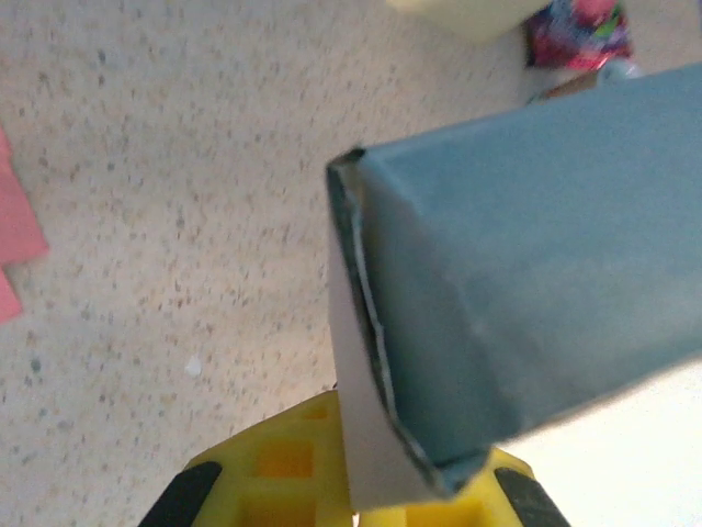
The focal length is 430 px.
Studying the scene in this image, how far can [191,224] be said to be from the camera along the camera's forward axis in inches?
8.34

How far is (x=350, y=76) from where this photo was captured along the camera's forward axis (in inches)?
10.44

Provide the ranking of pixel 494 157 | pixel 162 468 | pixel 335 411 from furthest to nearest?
pixel 162 468
pixel 335 411
pixel 494 157

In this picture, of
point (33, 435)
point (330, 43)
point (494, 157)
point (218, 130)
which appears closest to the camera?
point (494, 157)

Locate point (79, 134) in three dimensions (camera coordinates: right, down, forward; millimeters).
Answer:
(-123, -58, 191)

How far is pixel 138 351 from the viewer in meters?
0.20

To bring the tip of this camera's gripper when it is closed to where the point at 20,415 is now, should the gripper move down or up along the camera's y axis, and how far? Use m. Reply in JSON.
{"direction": "down", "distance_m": 0.028}

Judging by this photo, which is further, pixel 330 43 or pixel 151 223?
pixel 330 43

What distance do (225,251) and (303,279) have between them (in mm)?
45

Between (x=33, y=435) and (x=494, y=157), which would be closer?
(x=494, y=157)

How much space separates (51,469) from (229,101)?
0.19 m

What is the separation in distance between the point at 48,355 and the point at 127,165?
9.0cm

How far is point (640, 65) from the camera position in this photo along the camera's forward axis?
1.464 feet

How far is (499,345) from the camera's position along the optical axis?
0.04 metres

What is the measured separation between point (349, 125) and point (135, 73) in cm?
11.8

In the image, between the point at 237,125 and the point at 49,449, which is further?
the point at 237,125

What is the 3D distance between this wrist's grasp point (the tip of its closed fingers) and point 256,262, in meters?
0.15

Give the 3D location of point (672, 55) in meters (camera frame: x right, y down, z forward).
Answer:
(0.370, -0.238, 0.486)

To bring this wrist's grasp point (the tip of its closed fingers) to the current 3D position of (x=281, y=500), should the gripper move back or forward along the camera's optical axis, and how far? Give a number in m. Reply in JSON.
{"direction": "back", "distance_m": 0.036}

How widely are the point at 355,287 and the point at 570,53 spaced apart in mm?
395

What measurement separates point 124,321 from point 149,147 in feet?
0.27

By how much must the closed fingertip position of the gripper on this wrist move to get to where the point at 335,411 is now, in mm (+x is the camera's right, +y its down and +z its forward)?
(-4, -7, -14)

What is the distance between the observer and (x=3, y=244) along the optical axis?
0.543 ft

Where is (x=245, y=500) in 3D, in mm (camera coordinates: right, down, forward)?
(-14, 32, 57)

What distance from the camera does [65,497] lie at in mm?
178

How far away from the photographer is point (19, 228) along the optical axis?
171 mm

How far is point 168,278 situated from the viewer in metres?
0.20
